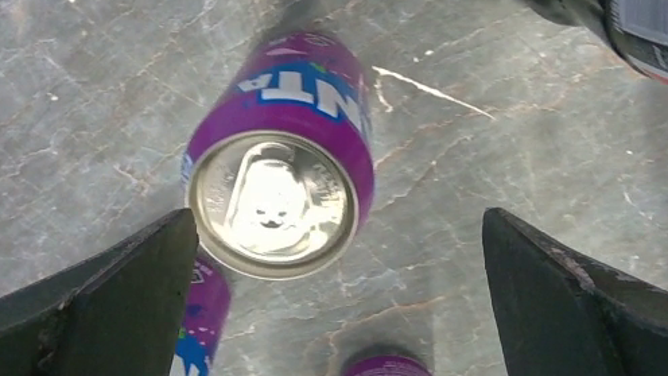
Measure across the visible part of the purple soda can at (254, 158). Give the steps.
Physical size ≈ 5.9 cm
Edges: (184, 163), (369, 150)
Size in the image = √((369 − 184)² + (163 − 150)²) = 185 px
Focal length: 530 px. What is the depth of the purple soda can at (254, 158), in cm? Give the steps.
Distance = focal length × physical size / size in the image = 530 × 5.9 / 185 = 16.9 cm
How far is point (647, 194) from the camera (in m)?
0.288
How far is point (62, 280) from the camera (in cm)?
9.4
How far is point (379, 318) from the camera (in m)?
0.328
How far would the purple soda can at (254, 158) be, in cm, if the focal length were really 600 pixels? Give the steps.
Distance = focal length × physical size / size in the image = 600 × 5.9 / 185 = 19.1 cm
